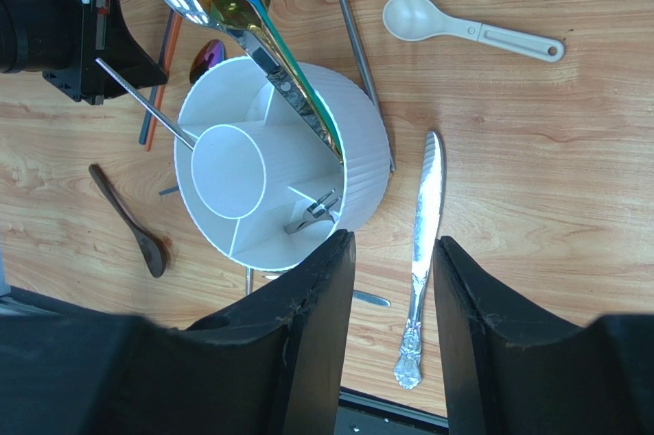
forward distance from the fingertips along the gripper's axis to the round white holder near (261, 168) (mm) = 115
L/R of the matte white ceramic spoon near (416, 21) w.r.t. gripper = right
the slim dark utensil near (154, 252) fingertip range (mm) = 430
the silver knife near (431, 187) fingertip range (mm) = 209
the round white holder sideways correction (mm; use signs: + is right) = -89
